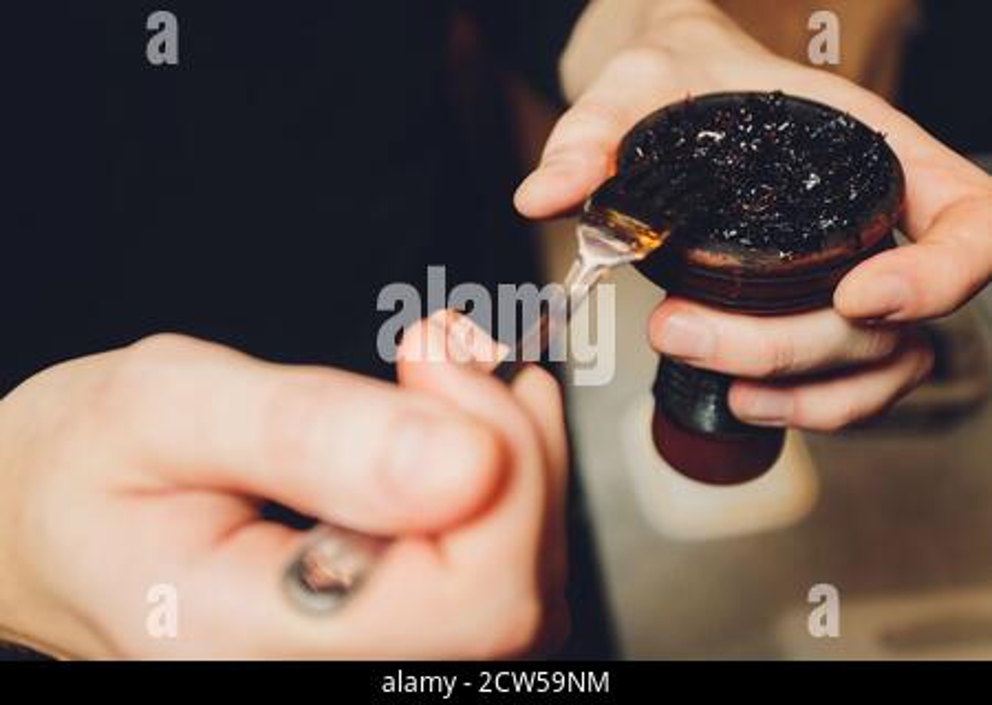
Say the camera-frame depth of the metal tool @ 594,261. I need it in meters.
0.358
